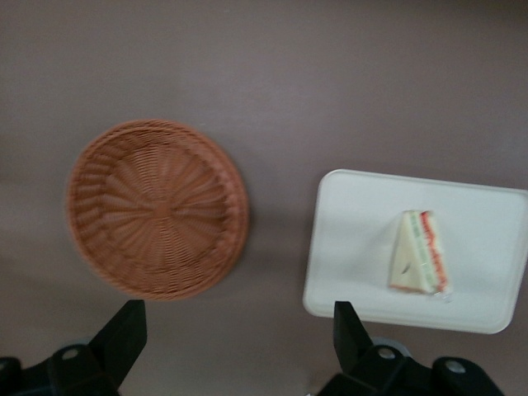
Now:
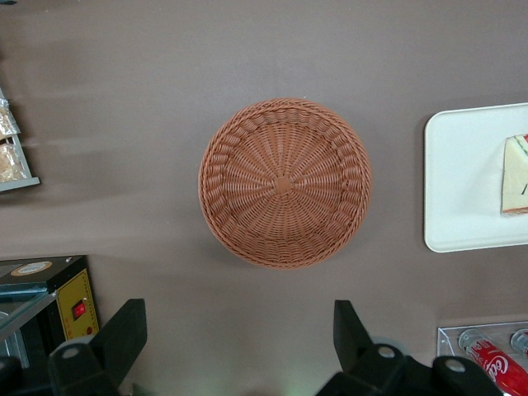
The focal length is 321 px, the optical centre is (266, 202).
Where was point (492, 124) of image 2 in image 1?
[391, 193]
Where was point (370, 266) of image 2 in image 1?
[244, 313]
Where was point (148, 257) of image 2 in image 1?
[12, 254]
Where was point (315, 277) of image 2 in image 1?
[185, 313]
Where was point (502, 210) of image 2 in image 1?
[390, 284]
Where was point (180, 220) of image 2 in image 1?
[53, 223]
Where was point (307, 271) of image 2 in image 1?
[177, 305]
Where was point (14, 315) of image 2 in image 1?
out of view
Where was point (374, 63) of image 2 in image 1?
[279, 106]
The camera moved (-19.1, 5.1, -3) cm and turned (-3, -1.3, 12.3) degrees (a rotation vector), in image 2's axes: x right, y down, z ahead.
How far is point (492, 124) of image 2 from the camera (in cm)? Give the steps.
Match in image 1: (391, 193)
Lens distortion: small
Without the rotation = (391, 193) rotated by (3, 1.3, -12.3) degrees = (393, 148)
Shift in x = 393 - 492 = -99 px
Pixels from centre = 393 - 266 = 127 px
Depth = (focal length × move right - pixels from centre × move ahead) / shift = (321 × (-19.1) - 127 × (-3)) / (-99) = (-6131.1 - (-381)) / (-99) = -5750.1 / (-99) = 58.1 cm
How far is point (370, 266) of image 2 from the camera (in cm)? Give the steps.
Match in image 1: (244, 313)
Lens distortion: small
Without the rotation = (244, 313) rotated by (3, 1.3, -12.3) degrees = (274, 296)
Shift in x = 274 - 370 = -96 px
Pixels from centre = 274 - 266 = 8 px
Depth = (focal length × move right - pixels from centre × move ahead) / shift = (321 × (-19.1) - 8 × (-3)) / (-96) = (-6131.1 - (-24)) / (-96) = -6107.1 / (-96) = 63.6 cm
